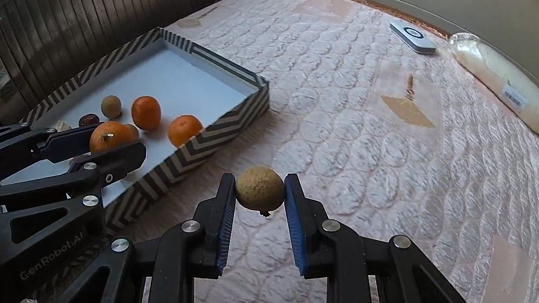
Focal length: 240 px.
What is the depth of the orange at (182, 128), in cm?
21.3
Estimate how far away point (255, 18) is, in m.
0.41
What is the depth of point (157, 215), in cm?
17.0
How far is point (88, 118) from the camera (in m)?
0.22
